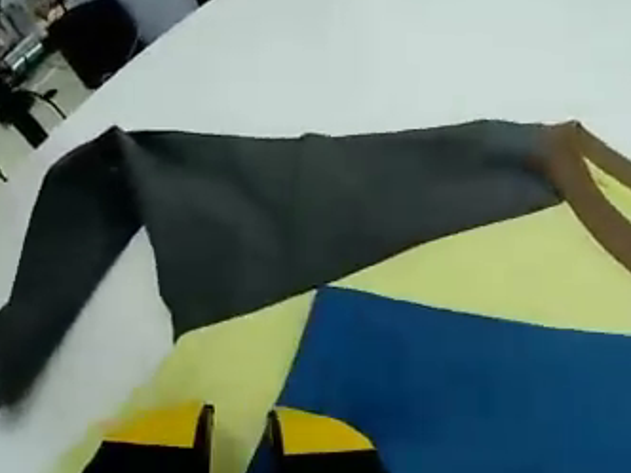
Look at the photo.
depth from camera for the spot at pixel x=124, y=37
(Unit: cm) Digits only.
184.5
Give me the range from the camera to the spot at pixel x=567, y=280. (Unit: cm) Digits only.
13.7
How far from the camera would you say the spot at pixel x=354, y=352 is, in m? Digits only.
0.138
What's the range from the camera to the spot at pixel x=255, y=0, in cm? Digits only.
37.8
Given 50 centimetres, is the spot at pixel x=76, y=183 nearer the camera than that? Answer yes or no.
Yes.
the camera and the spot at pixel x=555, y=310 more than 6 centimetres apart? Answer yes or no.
Yes.
